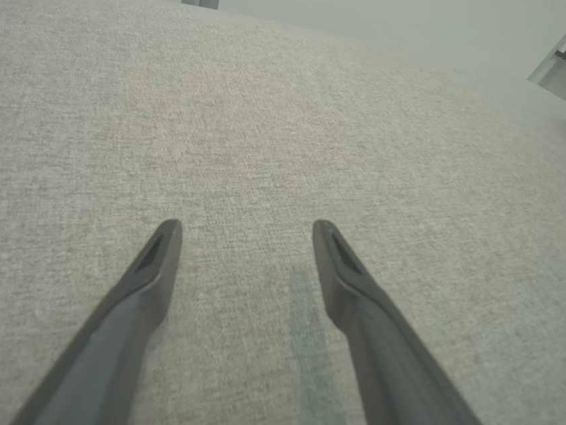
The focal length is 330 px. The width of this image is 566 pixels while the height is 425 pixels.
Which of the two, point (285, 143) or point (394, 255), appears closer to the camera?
point (394, 255)

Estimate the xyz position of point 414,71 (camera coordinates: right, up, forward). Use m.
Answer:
(0.122, 0.132, 0.319)

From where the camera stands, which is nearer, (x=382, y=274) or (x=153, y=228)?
(x=153, y=228)

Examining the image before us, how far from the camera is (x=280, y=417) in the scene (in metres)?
0.09

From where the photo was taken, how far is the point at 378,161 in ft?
0.59

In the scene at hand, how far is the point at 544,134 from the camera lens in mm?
317

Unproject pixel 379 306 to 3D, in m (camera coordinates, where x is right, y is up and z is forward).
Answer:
(0.021, -0.021, 0.076)

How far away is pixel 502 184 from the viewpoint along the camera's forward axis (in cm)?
21.4

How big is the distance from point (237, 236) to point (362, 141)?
0.11m

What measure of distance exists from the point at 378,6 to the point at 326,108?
65.1cm

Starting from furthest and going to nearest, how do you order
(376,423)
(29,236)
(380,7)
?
(380,7)
(29,236)
(376,423)

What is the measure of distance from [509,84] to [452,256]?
1.270 feet

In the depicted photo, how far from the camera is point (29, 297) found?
0.08 m

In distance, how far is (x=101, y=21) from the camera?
0.637 feet

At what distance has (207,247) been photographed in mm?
111

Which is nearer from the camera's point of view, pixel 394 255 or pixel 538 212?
pixel 394 255

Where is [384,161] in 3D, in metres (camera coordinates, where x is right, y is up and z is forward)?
(0.054, 0.028, 0.184)

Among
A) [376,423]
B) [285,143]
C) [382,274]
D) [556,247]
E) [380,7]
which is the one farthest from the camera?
[380,7]

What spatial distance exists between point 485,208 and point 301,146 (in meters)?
0.11

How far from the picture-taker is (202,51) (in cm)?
20.5

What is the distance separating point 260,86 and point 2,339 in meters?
0.17

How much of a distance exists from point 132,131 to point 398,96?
0.655 feet

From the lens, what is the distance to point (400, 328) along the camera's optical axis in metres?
0.07
